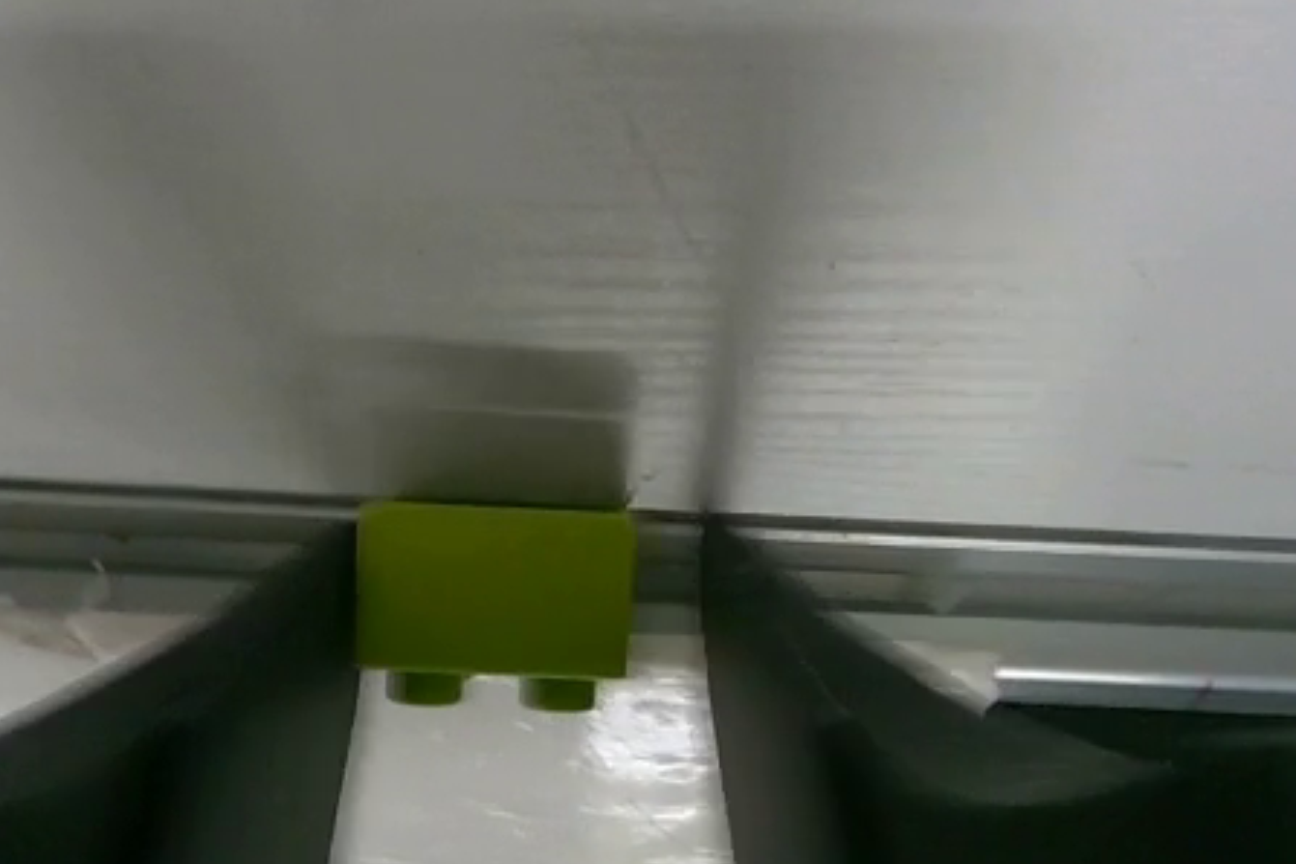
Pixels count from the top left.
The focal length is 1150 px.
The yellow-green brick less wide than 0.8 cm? No.
